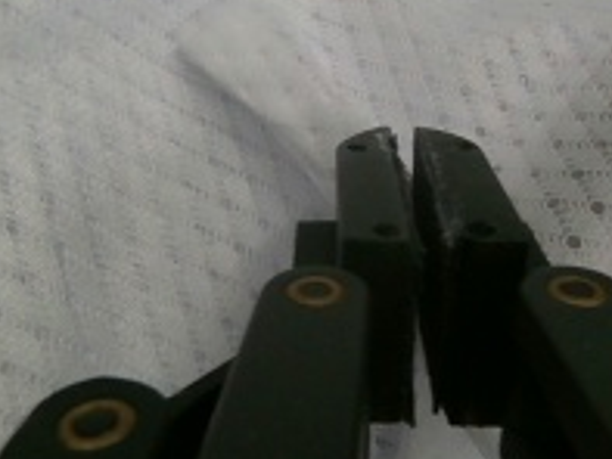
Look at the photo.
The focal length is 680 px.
[request] How far is the cloth at (545, 38) away from pixel (333, 255)? Give it in centimetres. Reply in plain English.
[reply] Around 9.7 cm, point to point.
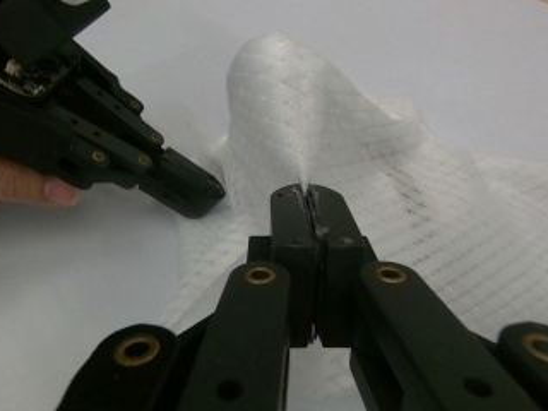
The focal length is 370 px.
[request] How far is the cloth at (435, 213) away from pixel (302, 269)? Give it in centimetres. Reply in plain English.
[reply] Around 14.1 cm, point to point.
